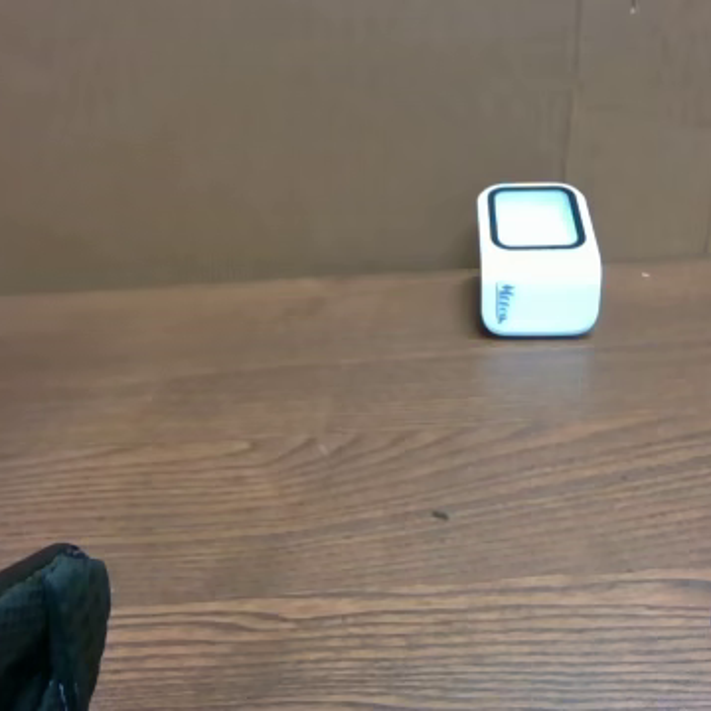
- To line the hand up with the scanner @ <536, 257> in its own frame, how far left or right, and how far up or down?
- The sideways and vertical offset from the gripper's axis to the scanner @ <536, 257> is 9.6 cm to the right and 7.3 cm down.
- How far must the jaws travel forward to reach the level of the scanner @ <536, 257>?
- Something like 39.5 cm.
